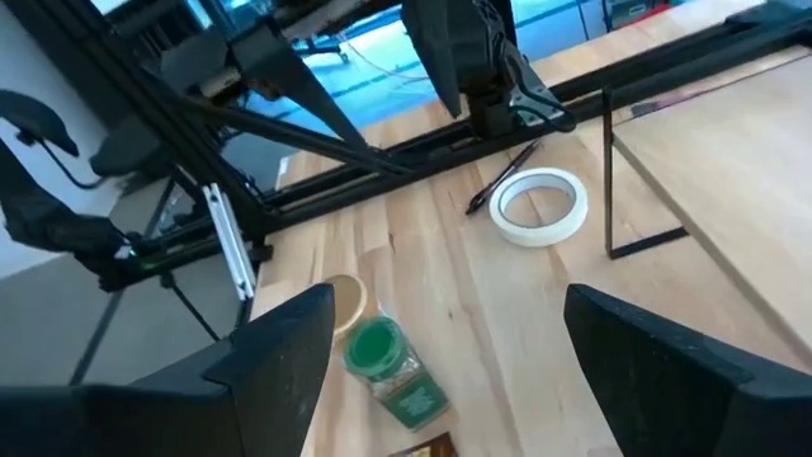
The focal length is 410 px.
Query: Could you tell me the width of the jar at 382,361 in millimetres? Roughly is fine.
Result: 40 mm
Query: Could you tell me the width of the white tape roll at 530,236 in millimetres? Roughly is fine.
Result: 99 mm
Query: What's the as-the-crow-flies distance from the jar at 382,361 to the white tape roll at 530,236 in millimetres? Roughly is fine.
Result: 219 mm
